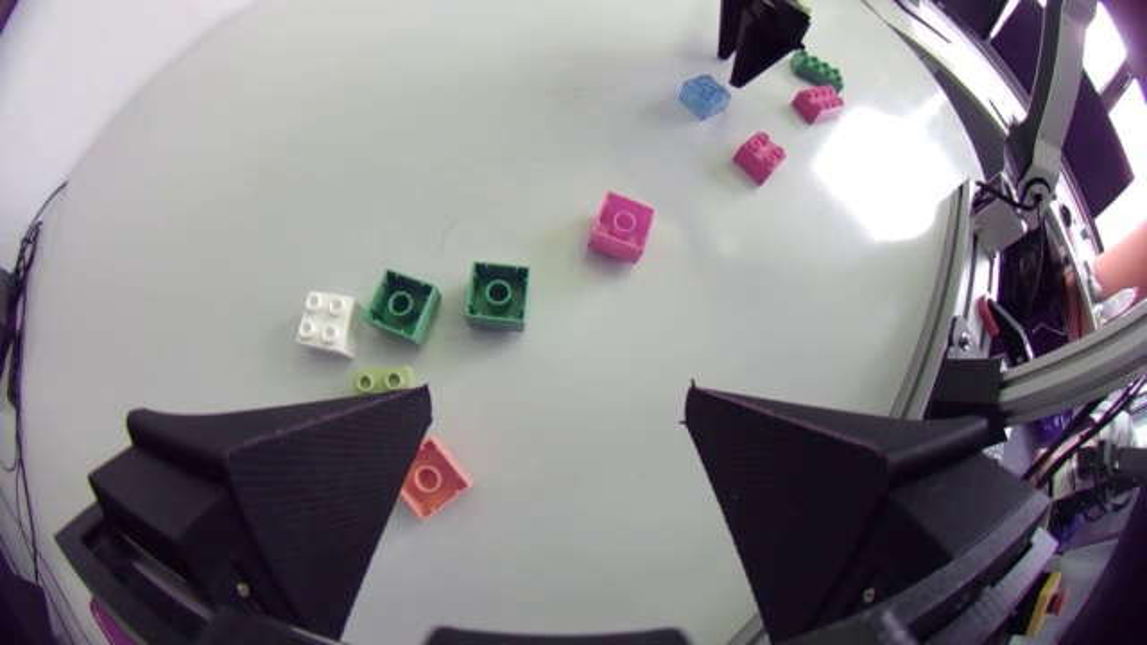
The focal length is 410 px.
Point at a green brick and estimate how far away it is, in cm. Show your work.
Pixel: (499, 280)
Endpoints: (468, 294), (525, 299)
Size in pixels = √((525 - 468)² + (299 - 294)²) = 57 px
Physical size ≈ 3.2 cm
Depth = focal length · physical size / size in pixels = 410 · 3.2 / 57 = 23.0 cm
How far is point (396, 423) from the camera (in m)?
0.092
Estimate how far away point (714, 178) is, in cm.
27.9
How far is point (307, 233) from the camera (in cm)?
23.8
